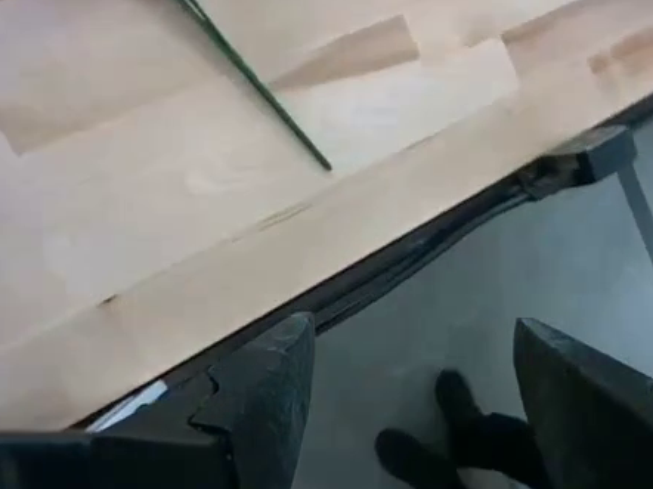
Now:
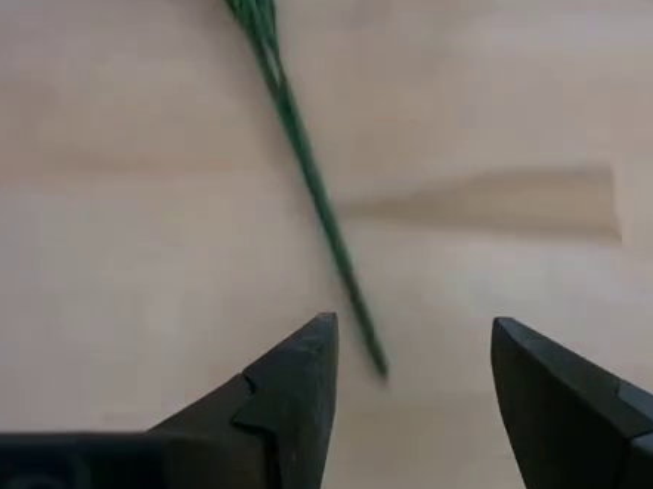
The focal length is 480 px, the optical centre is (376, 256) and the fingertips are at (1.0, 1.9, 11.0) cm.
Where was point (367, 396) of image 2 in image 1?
[324, 185]
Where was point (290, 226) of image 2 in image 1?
[246, 105]
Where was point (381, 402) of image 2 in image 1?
[332, 185]
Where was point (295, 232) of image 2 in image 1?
[251, 107]
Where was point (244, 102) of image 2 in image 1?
[189, 41]
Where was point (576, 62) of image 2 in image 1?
out of view
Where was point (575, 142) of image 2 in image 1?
[378, 6]
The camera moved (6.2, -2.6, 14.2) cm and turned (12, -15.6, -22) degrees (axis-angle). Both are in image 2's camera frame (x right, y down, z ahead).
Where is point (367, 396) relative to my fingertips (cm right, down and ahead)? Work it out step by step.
In image 1: (324, 185)
Lens distortion: small
With the camera's turn undone = (324, 185) rotated by (-12, 15.6, 22) degrees = (464, 295)
Shift in y = 295 - 396 = -101 px
Pixels from centre = 295 - 256 = 39 px
Depth = (focal length * move down - pixels from centre * move ahead) / shift = (480 * (-2.6) - 39 * 14.2) / (-101) = (-1248 - 553.8) / (-101) = -1801.8 / (-101) = 17.8 cm
Right of the camera = (x - centre x) * depth / focal length = (367 - 376) * 17.8 / 480 = -0.3 cm
Down from the camera = (y - centre y) * depth / focal length = (396 - 256) * 17.8 / 480 = 5.2 cm
Offset = (right, down, depth) - fingertips = (-0.3, 5.2, 17.8) - (1.0, 1.9, 11.0) = (-1.3, 3.3, 6.8) cm
Between the fingers? no
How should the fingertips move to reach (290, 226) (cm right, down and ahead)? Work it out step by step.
In image 1: (246, 105)
Lens distortion: small
With the camera's turn undone = (246, 105) rotated by (-12, 15.6, 22) degrees = (423, 200)
Shift in x = 423 - 290 = 133 px
Pixels from centre = 423 - 376 = 47 px
Depth = (focal length * move right - pixels from centre * move ahead) / shift = (480 * 6.2 - 47 * 14.2) / 133 = (2976 - 667.4) / 133 = 2308.6 / 133 = 17.4 cm
Right of the camera = (x - centre x) * depth / focal length = (290 - 376) * 17.4 / 480 = -3.1 cm
Down from the camera = (y - centre y) * depth / focal length = (226 - 256) * 17.4 / 480 = -1.1 cm
Offset = (right, down, depth) - fingertips = (-3.1, -1.1, 17.4) - (1.0, 1.9, 11.0) = (-4.1, -3.0, 6.4) cm
Between the fingers? no
